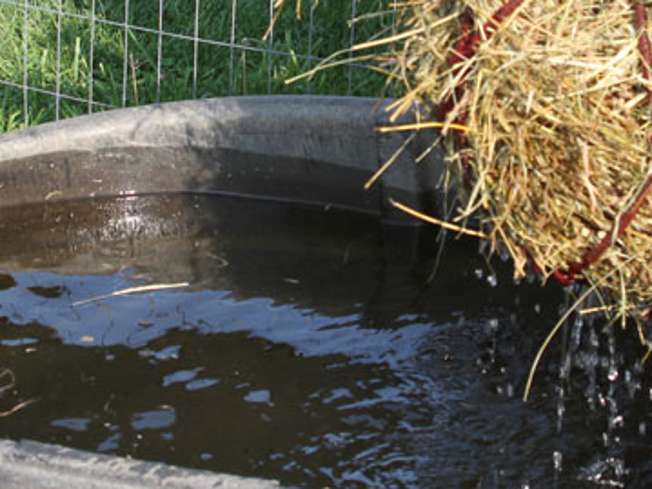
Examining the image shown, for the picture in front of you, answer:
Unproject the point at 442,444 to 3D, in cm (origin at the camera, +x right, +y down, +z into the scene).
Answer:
(19, 33, 239)

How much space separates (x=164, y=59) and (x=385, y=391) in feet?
8.13

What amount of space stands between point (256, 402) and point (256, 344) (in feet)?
0.67

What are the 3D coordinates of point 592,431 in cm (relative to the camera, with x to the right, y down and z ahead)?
(45, 31, 241)

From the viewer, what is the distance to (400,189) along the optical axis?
10.0 feet

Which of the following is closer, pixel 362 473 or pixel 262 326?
pixel 362 473

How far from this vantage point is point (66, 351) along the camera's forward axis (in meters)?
2.67

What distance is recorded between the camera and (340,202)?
3156 millimetres

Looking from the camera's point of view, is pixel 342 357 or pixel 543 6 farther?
pixel 342 357

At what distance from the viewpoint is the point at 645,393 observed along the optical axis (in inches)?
99.7

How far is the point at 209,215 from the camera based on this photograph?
3.15 meters

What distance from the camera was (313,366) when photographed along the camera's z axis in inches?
103

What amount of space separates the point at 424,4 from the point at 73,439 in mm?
987

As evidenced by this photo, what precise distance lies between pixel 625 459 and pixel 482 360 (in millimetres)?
398

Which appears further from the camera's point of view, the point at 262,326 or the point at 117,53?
the point at 117,53

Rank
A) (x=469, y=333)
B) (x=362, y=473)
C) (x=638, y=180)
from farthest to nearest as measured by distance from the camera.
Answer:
(x=469, y=333) → (x=362, y=473) → (x=638, y=180)

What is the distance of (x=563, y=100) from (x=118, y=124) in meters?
1.58

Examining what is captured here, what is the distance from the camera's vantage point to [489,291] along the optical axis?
2.86 m

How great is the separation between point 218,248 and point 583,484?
1055mm

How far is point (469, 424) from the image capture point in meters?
2.45

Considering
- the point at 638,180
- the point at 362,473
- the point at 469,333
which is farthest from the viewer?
the point at 469,333

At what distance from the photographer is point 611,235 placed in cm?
169

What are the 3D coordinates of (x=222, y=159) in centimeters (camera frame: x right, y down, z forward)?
(-22, -18, 314)
